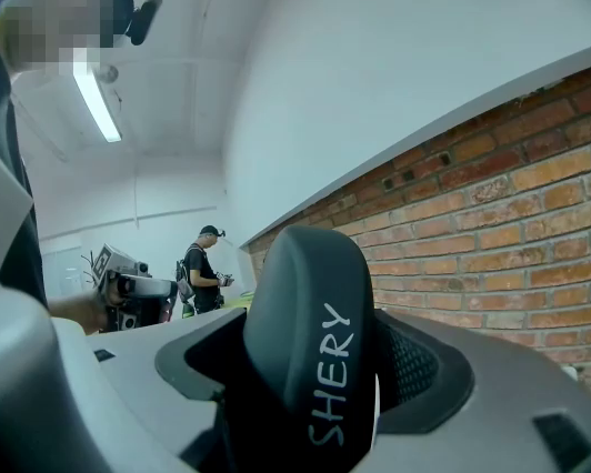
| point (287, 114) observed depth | 0.71 m |
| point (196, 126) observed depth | 1.93 m |
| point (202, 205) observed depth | 2.41 m |
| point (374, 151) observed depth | 0.39 m |
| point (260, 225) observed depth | 1.32 m |
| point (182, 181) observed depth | 2.31 m |
